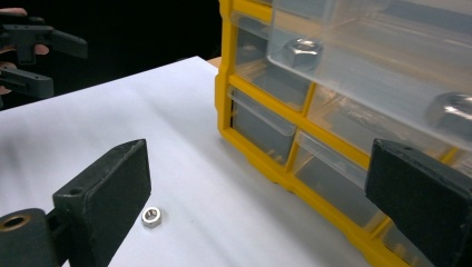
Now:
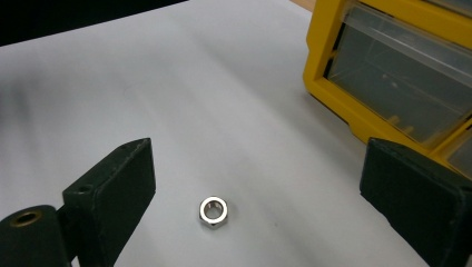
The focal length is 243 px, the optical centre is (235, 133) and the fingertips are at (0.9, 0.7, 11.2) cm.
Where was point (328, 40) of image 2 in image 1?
[225, 105]
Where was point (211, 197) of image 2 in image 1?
[150, 207]
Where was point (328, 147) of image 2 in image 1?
[233, 173]
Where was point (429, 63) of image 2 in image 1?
[272, 125]
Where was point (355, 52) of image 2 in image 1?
[243, 113]
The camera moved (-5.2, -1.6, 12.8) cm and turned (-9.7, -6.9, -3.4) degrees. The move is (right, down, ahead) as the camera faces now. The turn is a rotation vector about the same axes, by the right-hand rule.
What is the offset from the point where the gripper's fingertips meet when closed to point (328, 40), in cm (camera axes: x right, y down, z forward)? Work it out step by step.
Match in image 1: (225, 105)
Lens distortion: small
Corrected for the turn = (225, 105) rotated by (9.7, 6.9, 3.4) degrees = (258, 62)
Parallax in x = 258 - 328 = -70 px
Pixels from centre = 258 - 235 = 23 px
Depth = (focal length · move right - pixels from centre · move ahead) / parallax = (243 · (-5.2) - 23 · 12.8) / (-70) = (-1263.6 - 294.4) / (-70) = -1558 / (-70) = 22.3 cm
Right of the camera = (x - centre x) · depth / focal length = (328 - 235) · 22.3 / 243 = 8.5 cm
Down from the camera = (y - centre y) · depth / focal length = (40 - 133) · 22.3 / 243 = -8.5 cm
From the fingertips = (right, down, depth) - fingertips = (8.5, -8.5, 22.3) - (0.9, 0.7, 11.2) = (7.6, -9.2, 11.1) cm
Between the fingers? no
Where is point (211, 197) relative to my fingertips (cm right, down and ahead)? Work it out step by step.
Match in image 1: (150, 207)
Lens distortion: small
Corrected for the turn = (150, 207) rotated by (9.7, 6.9, 3.4) degrees = (181, 158)
Parallax in y = 158 - 197 = -39 px
Pixels from centre = 158 - 133 = 25 px
Depth = (focal length · move down - pixels from centre · move ahead) / parallax = (243 · (-1.6) - 25 · 12.8) / (-39) = (-388.8 - 320) / (-39) = -708.8 / (-39) = 18.2 cm
Right of the camera = (x - centre x) · depth / focal length = (211 - 235) · 18.2 / 243 = -1.8 cm
Down from the camera = (y - centre y) · depth / focal length = (197 - 133) · 18.2 / 243 = 4.8 cm
From the fingertips = (right, down, depth) - fingertips = (-1.8, 4.8, 18.2) - (0.9, 0.7, 11.2) = (-2.7, 4.1, 7.0) cm
Between the fingers? no
